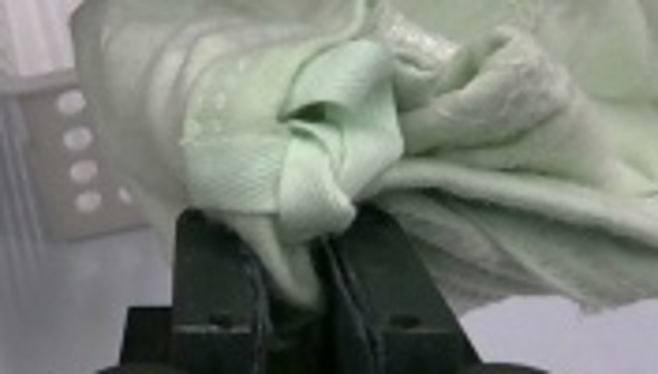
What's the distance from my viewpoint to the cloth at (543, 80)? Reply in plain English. Relative to the camera, the cloth at (543, 80) sits at a depth of 94mm.
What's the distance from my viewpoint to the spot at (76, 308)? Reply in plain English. Relative to the camera, the spot at (76, 308) sits at a depth of 263mm.
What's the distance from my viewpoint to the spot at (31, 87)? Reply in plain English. Relative to the camera, the spot at (31, 87) sits at a depth of 216mm.
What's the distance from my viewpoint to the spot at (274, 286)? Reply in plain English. Relative to the camera, the spot at (274, 286) sits at a depth of 92mm.
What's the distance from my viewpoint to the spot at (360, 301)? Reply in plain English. Relative to the camera, the spot at (360, 301) sits at a depth of 83mm.
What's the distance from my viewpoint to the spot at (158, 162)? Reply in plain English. Relative to the camera, the spot at (158, 162) sits at a depth of 101mm.
